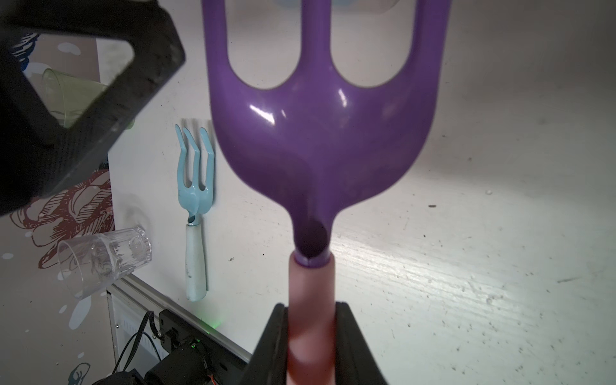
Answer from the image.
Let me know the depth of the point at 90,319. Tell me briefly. 0.461 m, roughly.
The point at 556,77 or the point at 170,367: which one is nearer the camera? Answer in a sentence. I'd say the point at 556,77.
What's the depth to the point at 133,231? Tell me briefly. About 0.358 m from the camera.
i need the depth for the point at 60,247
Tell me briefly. 0.309 m, roughly.
